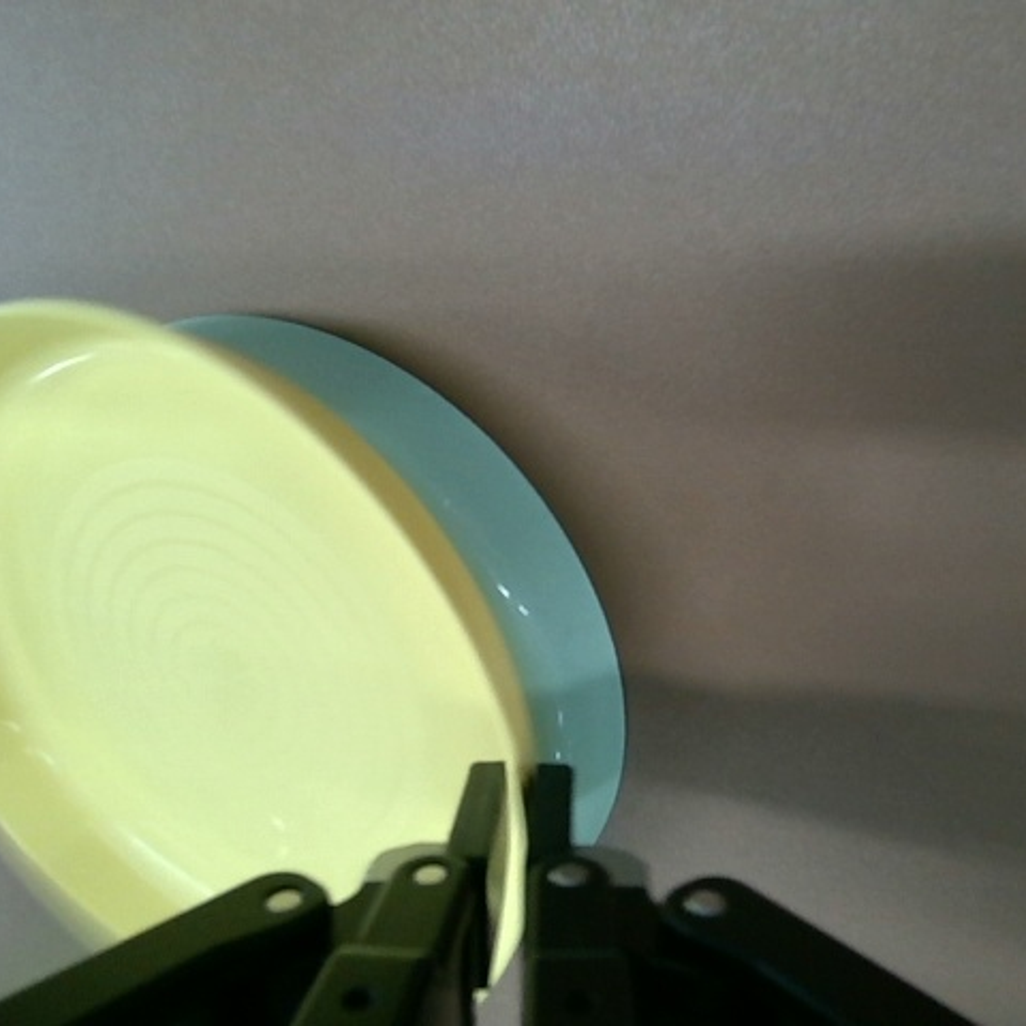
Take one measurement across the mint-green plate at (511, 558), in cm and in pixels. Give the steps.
Actual span: about 12.0 cm
Opposite edges: (287, 321), (624, 752)
Span in pixels = sqrt((624 - 287)^2 + (752 - 321)^2) = 547 px
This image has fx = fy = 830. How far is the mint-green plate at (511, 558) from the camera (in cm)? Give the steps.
Depth = focal length * actual span / span in pixels = 830 * 12.0 / 547 = 18.2 cm
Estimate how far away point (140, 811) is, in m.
0.232
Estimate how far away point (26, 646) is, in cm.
22.4
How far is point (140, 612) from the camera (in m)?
0.206
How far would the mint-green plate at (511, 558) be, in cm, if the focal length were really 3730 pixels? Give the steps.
Depth = focal length * actual span / span in pixels = 3730 * 12.0 / 547 = 81.8 cm
